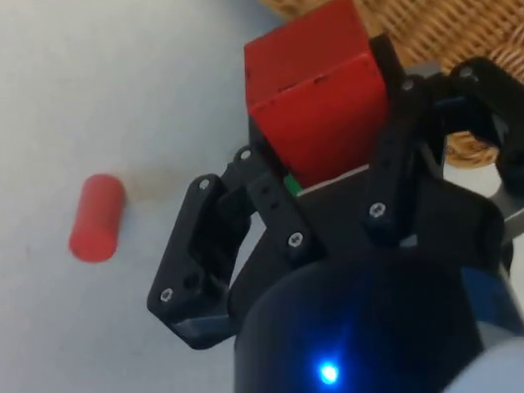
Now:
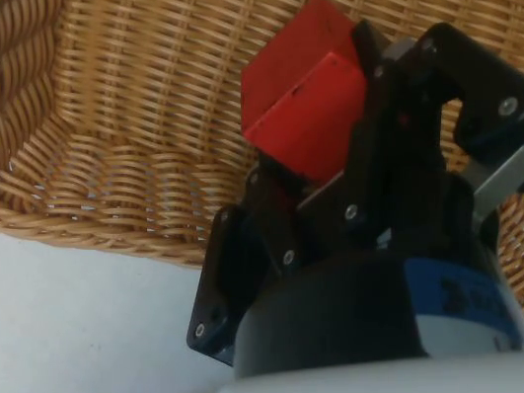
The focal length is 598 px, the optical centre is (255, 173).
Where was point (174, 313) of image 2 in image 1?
[165, 76]
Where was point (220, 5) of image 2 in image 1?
out of view
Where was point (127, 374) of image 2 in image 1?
[93, 124]
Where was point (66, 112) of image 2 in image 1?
out of view
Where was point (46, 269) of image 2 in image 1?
out of view
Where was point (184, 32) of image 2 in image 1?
out of view
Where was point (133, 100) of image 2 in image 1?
out of view
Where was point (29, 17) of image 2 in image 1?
out of view
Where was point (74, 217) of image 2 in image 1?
out of view
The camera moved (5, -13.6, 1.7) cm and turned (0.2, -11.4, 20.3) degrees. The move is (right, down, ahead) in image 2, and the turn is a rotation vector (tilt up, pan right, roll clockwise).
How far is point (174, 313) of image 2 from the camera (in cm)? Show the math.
Same point in image 1: (165, 76)
Lens distortion: small
Corrected for the turn = (165, 76) rotated by (-0.2, 11.4, -20.3) degrees = (255, 96)
Shift in y = 96 - 313 = -217 px
Pixels from centre = 96 - 173 = -77 px
Depth = (focal length * move down - pixels from centre * move ahead) / shift = (598 * (-13.6) - (-77) * 1.7) / (-217) = (-8132.8 - (-130.9)) / (-217) = -8001.9 / (-217) = 36.9 cm
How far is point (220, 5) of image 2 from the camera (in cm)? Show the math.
Same point in image 1: out of view, so can't triangulate
Depth ~ 27.2 cm
